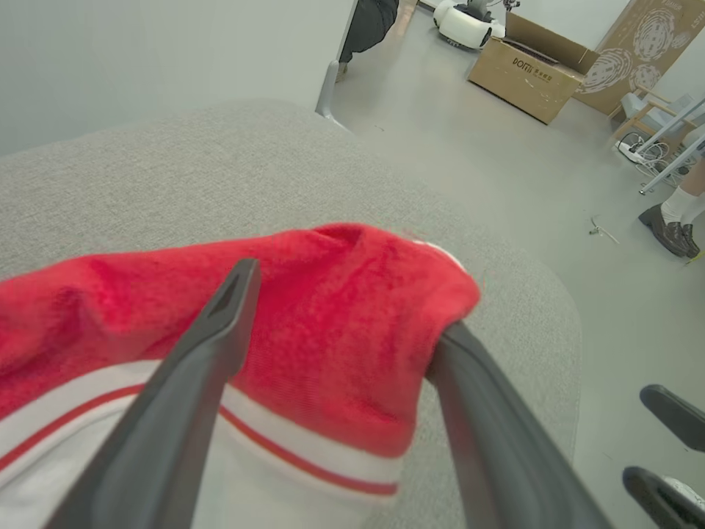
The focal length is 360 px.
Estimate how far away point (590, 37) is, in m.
2.434
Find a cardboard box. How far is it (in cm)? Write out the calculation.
Pixel: (653, 31)
Endpoints: (613, 24), (667, 70)
Apparent size = √((667 - 613)² + (70 - 24)²) = 71 px
Actual size ≈ 49.1 cm
Depth = focal length × actual size / apparent size = 360 × 49.1 / 71 = 249.0 cm
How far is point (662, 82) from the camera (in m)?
2.418
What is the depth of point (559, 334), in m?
0.362
